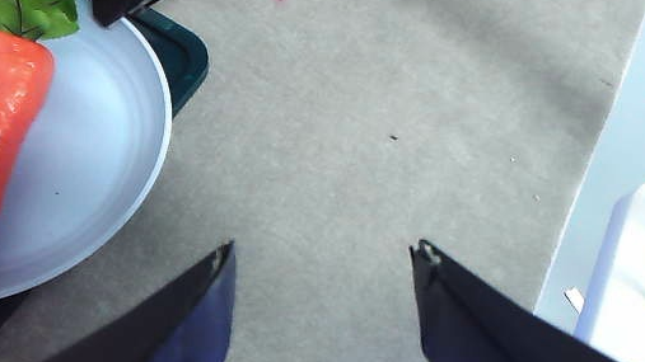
To line up with the green vegetable at (32,6), the gripper must shift left.
The arm's lateral step to align the jaws with the carrot at (9,66) is 17cm to the left.
Relative to the camera, the carrot at (9,66) sits at a depth of 31cm.
